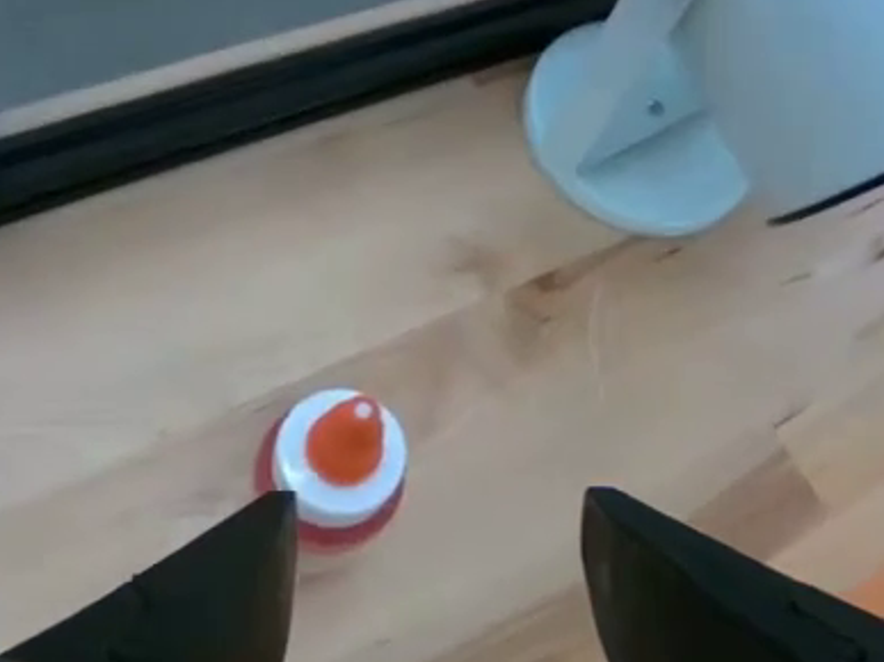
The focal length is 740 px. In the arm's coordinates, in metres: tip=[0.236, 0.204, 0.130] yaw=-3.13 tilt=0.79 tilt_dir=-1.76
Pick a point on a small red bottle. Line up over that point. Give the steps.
Small red bottle: pixel (332, 469)
Going straight down, the gripper lands at: (322, 638)
Gap right in the picture ≈ -0.012 m
Gap up in the picture ≈ 0.022 m
Picture right, in the arm's axes = (cos(yaw), sin(yaw)) = (cos(-3.13), sin(-3.13)) = (-1.000, -0.012)
Picture up, in the arm's axes = (-sin(yaw), cos(yaw)) = (0.012, -1.000)
Move = gap right × picture right + gap up × picture up = -0.012 × (-1.000, -0.012) + 0.022 × (0.012, -1.000) = (0.012, -0.022) m
Goal = tip + move = (0.236, 0.204) + (0.012, -0.022) = (0.248, 0.182) m
Distance to move = √(0.012² + (-0.022)²) = 0.025 m
Already lined up (within 0.02 m)? 0.025 ≥ 0.02, so no
